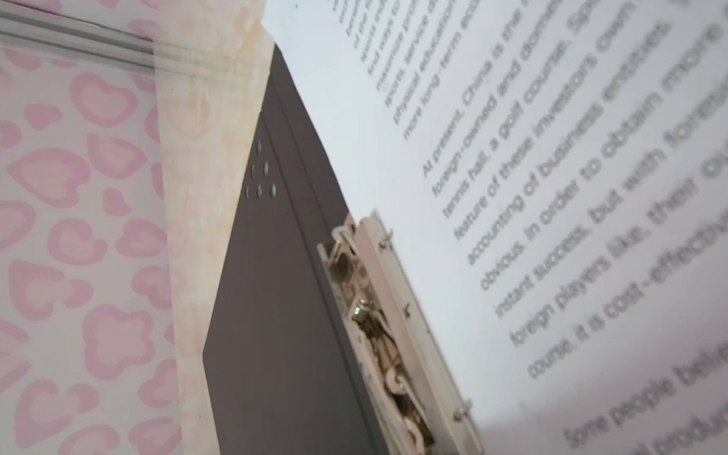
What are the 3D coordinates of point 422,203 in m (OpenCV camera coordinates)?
(0.016, -0.005, 0.104)

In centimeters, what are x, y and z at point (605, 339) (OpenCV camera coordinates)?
(4.0, 1.7, 6.0)

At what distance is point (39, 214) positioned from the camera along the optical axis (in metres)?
0.608

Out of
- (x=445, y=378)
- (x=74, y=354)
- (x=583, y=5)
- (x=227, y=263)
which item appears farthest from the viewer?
(x=74, y=354)

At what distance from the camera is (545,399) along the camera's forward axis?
6.9 centimetres

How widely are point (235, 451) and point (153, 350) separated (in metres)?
0.390

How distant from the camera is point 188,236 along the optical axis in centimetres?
42.3

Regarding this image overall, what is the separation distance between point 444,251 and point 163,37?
23.07 inches

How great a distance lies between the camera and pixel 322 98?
15.9 centimetres

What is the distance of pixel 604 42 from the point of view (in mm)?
62

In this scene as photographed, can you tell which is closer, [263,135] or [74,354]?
[263,135]

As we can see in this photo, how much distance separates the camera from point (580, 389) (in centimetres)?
6.3

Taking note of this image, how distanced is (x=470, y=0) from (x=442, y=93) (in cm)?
1.9

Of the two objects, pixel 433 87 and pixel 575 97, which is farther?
pixel 433 87

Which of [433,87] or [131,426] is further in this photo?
[131,426]

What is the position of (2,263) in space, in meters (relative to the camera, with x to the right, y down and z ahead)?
(-0.417, 0.045, 0.579)

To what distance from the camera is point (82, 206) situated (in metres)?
0.632

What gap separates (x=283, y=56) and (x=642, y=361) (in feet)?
0.585

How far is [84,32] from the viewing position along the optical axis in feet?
2.138

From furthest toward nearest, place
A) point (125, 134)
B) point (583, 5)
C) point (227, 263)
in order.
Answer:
point (125, 134), point (227, 263), point (583, 5)

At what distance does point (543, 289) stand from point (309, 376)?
124mm

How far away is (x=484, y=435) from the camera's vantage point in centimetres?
8.0

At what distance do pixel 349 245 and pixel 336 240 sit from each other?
12 mm
